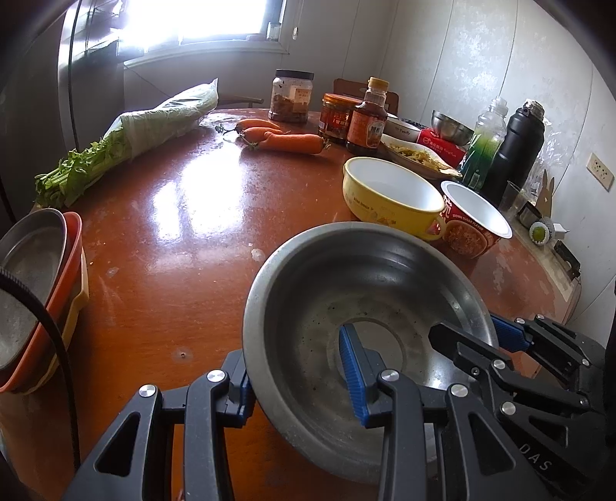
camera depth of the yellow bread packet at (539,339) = No yellow bread packet in this image
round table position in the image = (185,216)
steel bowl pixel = (362,316)
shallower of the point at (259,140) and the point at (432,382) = The point at (432,382)
